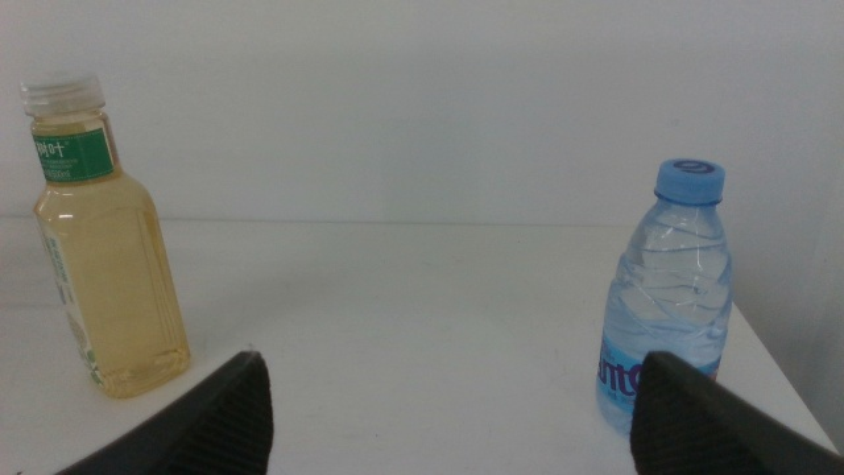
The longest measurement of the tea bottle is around 20.5 cm.
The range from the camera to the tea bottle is 35.4 cm.
